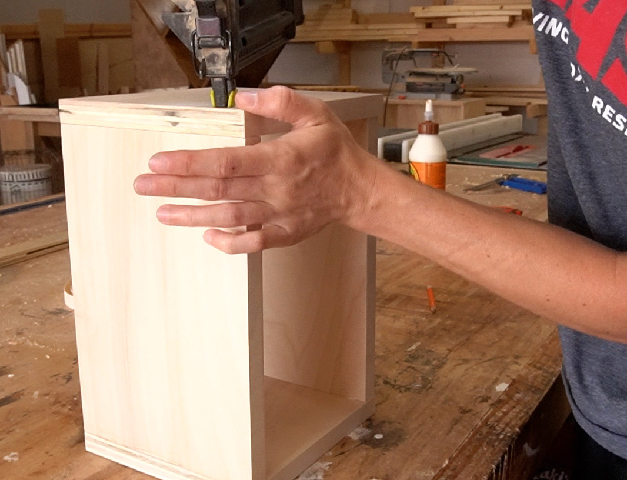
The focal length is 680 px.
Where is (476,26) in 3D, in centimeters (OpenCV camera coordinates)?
(96, -126, 402)

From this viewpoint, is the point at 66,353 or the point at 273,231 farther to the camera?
the point at 66,353

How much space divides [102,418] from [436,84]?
3.10m

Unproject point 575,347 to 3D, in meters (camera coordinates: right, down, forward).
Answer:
(0.34, 0.14, 0.88)

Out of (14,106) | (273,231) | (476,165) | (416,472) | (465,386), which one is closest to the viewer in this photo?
(273,231)

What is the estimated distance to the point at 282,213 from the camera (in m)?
0.65

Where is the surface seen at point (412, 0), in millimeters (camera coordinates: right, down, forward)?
(678, -1637, 4682)

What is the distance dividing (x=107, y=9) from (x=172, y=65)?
309cm

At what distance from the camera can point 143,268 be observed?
2.46 ft

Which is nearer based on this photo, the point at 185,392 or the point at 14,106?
the point at 185,392

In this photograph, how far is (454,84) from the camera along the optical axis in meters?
3.56

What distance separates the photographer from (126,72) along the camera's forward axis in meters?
4.34

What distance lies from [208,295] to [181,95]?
268 millimetres

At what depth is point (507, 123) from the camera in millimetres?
3046

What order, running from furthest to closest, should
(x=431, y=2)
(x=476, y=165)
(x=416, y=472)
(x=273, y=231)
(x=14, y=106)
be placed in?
1. (x=431, y=2)
2. (x=14, y=106)
3. (x=476, y=165)
4. (x=416, y=472)
5. (x=273, y=231)

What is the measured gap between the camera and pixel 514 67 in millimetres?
4511

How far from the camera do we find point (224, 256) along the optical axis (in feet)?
2.25

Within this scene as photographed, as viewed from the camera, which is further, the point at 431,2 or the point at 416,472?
the point at 431,2

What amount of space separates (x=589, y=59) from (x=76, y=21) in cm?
427

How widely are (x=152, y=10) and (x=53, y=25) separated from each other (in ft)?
8.35

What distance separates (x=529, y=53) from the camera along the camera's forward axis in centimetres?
442

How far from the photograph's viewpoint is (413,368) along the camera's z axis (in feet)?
3.36

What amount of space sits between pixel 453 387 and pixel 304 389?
210 mm
